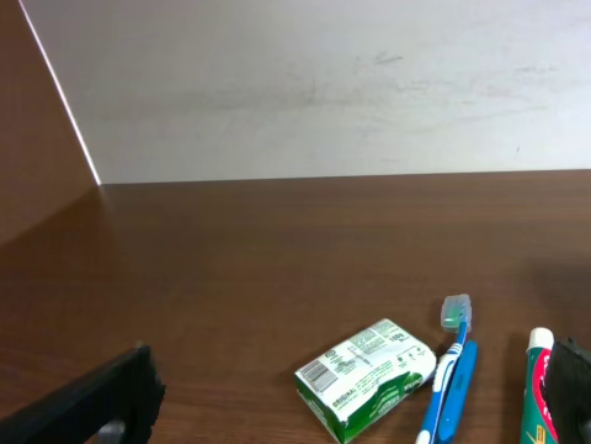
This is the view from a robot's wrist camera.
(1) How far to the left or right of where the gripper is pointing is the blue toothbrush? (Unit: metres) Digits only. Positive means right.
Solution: +0.066
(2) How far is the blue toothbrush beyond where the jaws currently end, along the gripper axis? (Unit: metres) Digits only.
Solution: 0.134
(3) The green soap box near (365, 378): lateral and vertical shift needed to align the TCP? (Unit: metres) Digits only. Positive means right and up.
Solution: +0.006, -0.131
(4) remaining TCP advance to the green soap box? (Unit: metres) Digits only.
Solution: 0.117
